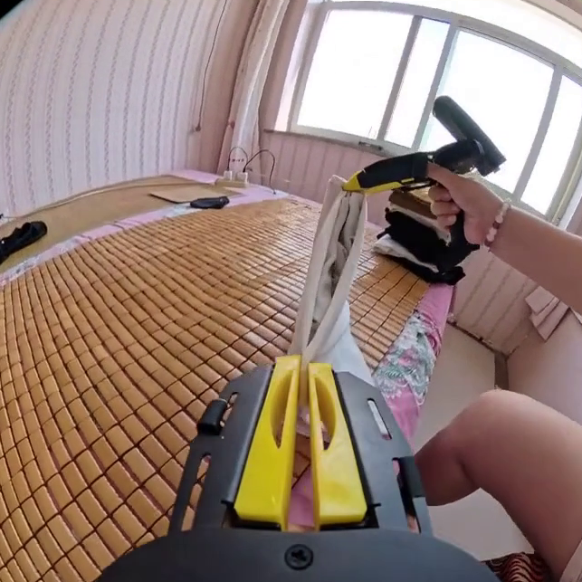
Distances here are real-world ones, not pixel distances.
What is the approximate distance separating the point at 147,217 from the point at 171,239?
29.6 centimetres

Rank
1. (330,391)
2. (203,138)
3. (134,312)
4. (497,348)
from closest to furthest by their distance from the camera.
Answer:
(330,391) → (134,312) → (497,348) → (203,138)

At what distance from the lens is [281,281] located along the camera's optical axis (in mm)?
633

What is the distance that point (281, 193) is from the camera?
1579mm

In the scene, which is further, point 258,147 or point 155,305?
point 258,147

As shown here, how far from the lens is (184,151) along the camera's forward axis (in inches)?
78.59

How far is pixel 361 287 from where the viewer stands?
0.675 m

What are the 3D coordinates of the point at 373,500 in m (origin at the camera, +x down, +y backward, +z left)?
(0.053, -0.049, -0.022)

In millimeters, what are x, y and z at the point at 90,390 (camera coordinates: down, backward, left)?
(127, -295, 307)

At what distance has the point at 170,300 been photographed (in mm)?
511

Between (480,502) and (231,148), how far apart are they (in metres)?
2.906

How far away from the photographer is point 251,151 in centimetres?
216.3

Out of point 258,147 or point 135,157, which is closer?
point 135,157

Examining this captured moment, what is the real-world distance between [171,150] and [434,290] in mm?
2198

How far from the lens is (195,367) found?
0.369 m

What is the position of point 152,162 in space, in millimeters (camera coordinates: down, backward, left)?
(-1090, -1815, 1099)

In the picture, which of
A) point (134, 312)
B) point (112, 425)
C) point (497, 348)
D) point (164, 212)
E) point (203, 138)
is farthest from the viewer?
point (203, 138)

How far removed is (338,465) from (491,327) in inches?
84.39

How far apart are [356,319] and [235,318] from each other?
0.837 ft

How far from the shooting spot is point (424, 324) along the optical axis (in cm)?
59.1

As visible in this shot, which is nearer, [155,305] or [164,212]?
[155,305]

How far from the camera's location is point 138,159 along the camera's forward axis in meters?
1.708

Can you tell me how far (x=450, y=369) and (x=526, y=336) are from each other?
765 mm
